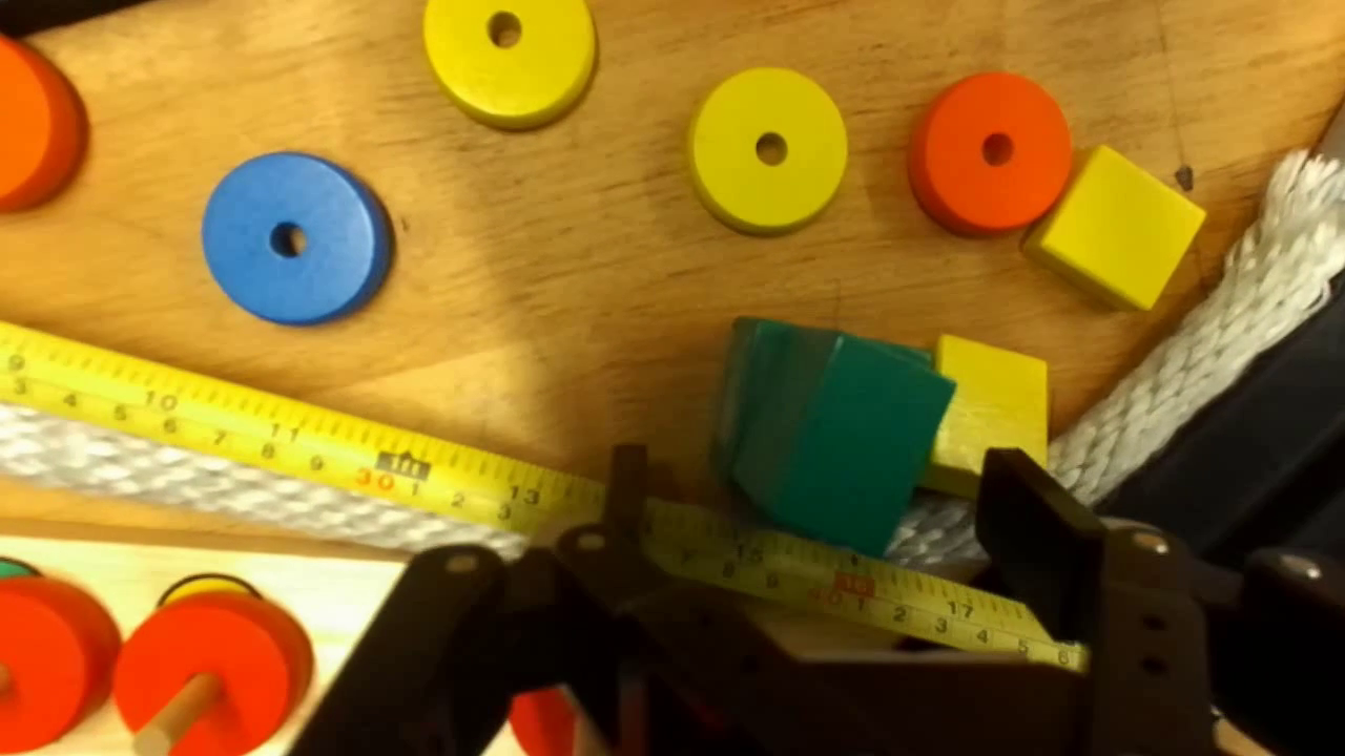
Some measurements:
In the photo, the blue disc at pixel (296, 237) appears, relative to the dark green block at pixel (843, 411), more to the left.
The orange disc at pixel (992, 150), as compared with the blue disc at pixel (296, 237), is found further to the right in the image.
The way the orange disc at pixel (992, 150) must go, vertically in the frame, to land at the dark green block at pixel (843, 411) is down.
